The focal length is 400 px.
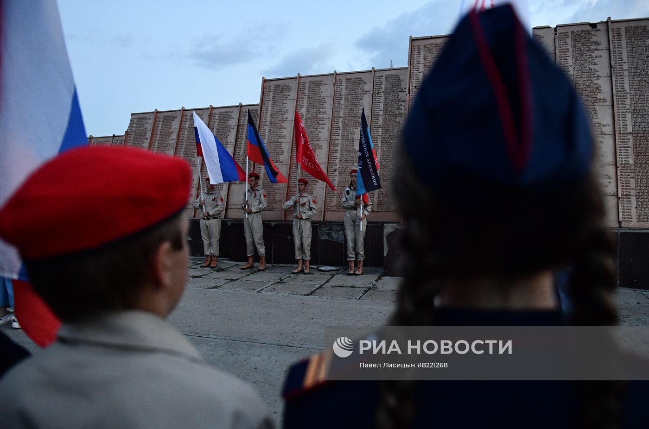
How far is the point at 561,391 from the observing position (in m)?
0.54

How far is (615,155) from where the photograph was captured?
620cm

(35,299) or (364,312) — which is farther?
(364,312)

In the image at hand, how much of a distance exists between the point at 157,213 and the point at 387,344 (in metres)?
0.50

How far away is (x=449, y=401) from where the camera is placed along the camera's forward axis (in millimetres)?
554

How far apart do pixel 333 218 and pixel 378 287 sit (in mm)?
2383

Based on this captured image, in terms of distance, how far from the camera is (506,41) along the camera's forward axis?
0.57 metres

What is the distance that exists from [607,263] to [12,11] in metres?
1.73

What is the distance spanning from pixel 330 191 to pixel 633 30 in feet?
18.5

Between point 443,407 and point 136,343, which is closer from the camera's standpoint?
point 443,407

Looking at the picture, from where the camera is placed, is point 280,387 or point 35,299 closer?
point 35,299

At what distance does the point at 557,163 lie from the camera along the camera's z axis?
0.51 meters

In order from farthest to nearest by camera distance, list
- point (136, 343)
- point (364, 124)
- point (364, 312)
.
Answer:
point (364, 124), point (364, 312), point (136, 343)

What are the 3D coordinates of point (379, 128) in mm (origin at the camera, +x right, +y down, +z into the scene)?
(1078, -1697, 7934)

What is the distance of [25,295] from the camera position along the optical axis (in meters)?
1.28

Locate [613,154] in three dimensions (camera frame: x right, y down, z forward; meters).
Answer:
(4.45, -0.93, 6.22)

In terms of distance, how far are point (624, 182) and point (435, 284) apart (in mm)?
7100

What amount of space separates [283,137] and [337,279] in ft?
11.5

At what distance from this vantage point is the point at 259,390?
2492 mm

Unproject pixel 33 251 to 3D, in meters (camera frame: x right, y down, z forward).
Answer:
(-0.53, 0.07, 0.74)

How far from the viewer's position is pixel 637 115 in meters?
6.22

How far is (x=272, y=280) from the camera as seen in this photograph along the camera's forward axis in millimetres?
6555

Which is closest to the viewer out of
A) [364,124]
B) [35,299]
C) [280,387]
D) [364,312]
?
[35,299]
